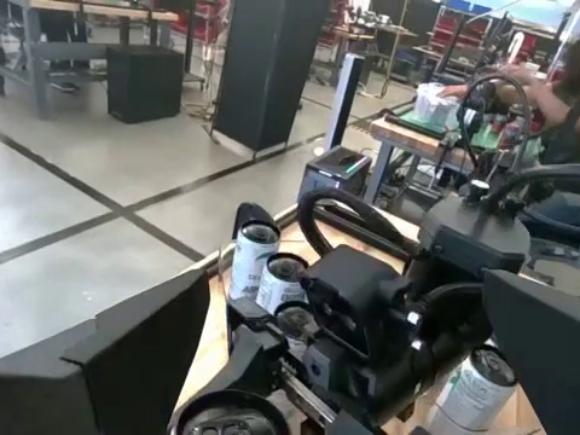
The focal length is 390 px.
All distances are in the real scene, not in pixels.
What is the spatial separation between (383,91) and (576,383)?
17.522 feet

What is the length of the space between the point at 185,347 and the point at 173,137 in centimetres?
346.6

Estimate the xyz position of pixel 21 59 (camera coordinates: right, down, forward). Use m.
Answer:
(-2.083, -1.226, 3.172)

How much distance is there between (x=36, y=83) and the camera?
298.2 centimetres

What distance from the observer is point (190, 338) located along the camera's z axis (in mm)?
95

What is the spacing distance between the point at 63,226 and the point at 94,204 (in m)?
0.261

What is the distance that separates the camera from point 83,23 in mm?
3128

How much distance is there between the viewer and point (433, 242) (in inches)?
8.64

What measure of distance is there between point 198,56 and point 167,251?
10.480ft

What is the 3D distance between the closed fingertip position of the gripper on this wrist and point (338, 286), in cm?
8.8

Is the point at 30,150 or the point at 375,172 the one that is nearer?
the point at 375,172

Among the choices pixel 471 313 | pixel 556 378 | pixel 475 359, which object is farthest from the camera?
pixel 475 359

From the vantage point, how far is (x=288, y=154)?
3.557 m

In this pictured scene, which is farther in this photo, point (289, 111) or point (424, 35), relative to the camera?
point (424, 35)

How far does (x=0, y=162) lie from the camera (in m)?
2.460

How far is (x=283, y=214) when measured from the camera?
33.42 inches

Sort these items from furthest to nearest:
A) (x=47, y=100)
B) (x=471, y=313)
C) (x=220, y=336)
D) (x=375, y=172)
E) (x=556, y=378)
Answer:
1. (x=47, y=100)
2. (x=375, y=172)
3. (x=220, y=336)
4. (x=471, y=313)
5. (x=556, y=378)

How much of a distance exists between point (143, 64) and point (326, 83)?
282.1 cm

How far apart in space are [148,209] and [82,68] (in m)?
1.809

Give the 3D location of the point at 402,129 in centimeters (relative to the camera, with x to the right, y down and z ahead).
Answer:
(53.8, -41.6, 183.0)

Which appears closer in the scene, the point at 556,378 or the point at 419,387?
the point at 556,378

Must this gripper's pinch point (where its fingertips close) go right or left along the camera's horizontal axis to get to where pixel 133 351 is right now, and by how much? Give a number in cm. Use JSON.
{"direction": "left", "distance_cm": 4.6}

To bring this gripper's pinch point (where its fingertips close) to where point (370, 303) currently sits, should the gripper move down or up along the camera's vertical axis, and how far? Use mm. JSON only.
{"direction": "down", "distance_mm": 22}

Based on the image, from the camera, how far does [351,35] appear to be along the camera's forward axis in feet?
16.118

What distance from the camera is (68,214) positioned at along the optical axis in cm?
215.8

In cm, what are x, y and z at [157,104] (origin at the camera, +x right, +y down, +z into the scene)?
(-116.3, -100.0, 354.7)

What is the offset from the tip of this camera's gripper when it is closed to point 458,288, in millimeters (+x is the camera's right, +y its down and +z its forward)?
(76, 19, 103)
